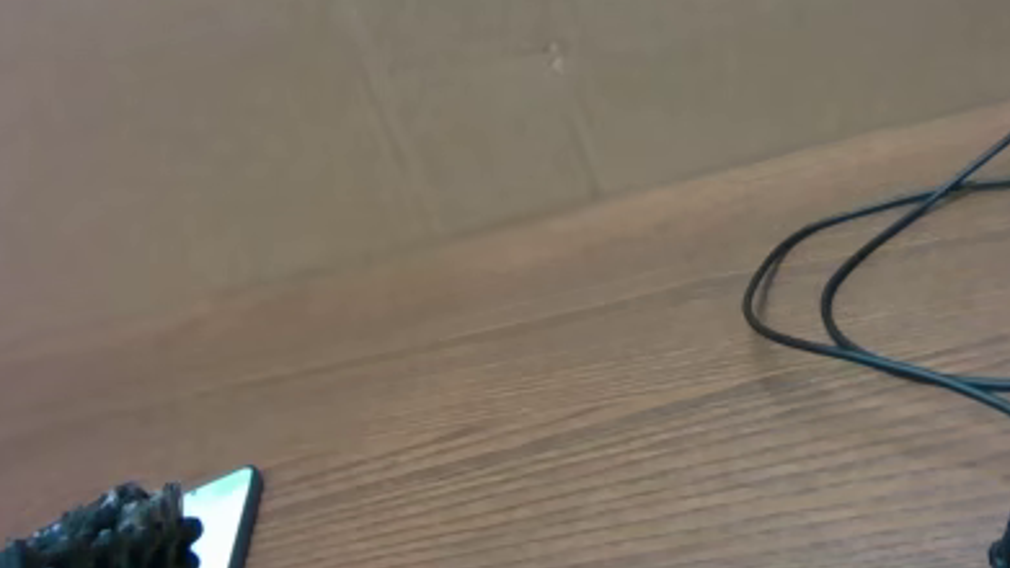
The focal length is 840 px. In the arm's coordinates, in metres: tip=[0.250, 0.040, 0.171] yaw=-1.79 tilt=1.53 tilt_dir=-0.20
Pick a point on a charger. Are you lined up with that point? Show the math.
Charger: pixel (993, 285)
Going straight down, the gripper lands: below the image
Offset right in the image ≈ 0.136 m
Offset up in the image ≈ 0.282 m
Image right, in the arm's axes = (cos(yaw), sin(yaw)) = (cos(-1.79), sin(-1.79)) = (-0.217, -0.976)
Image up, in the arm's axes = (-sin(yaw), cos(yaw)) = (0.976, -0.217)
Move = offset right × image right + offset up × image up = 0.136 × (-0.217, -0.976) + 0.282 × (0.976, -0.217) = (0.246, -0.194) m
Target = tip + move = (0.250, 0.040) + (0.246, -0.194) = (0.496, -0.154) m
Distance to move = √(0.246² + (-0.194)²) = 0.313 m
Lined up (within 0.02 m)? 0.313 ≥ 0.02, so no
